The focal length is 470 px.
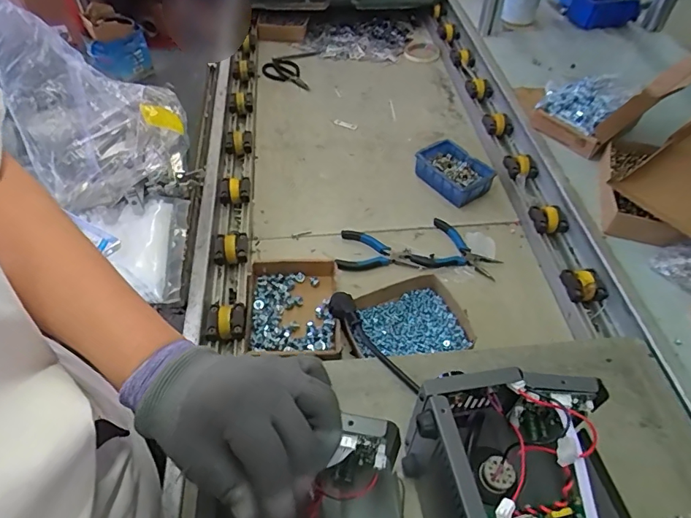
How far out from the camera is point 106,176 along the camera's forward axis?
0.744m

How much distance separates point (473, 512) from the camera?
1.179ft

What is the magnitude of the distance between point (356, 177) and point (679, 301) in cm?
59.2

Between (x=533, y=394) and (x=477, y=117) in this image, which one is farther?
(x=477, y=117)

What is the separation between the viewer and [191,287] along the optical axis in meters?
0.692

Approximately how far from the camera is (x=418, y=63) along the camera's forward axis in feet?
4.126

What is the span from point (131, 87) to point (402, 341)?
64.7cm

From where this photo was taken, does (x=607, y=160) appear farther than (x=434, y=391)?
Yes

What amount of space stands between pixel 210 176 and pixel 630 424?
736mm

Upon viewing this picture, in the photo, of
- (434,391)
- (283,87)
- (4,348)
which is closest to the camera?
(4,348)

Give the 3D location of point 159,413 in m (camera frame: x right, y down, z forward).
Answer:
(-0.113, 0.094, 0.285)

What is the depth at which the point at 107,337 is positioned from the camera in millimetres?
311

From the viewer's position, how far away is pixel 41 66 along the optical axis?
0.723m

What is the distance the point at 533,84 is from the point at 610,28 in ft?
1.431

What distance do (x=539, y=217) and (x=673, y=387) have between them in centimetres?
34.2

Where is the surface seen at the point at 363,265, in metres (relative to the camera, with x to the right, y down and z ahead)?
(0.031, 0.011, 0.814)

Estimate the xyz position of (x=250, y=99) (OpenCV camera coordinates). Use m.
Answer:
(-0.212, -0.359, 1.053)

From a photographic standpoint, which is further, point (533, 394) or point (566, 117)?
point (566, 117)

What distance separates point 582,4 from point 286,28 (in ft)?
2.634

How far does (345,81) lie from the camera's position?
3.930ft

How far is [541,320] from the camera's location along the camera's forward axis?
0.749 metres

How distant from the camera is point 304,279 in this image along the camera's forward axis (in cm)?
78.7

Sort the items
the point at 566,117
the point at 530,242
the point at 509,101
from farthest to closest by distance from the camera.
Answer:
the point at 509,101
the point at 566,117
the point at 530,242
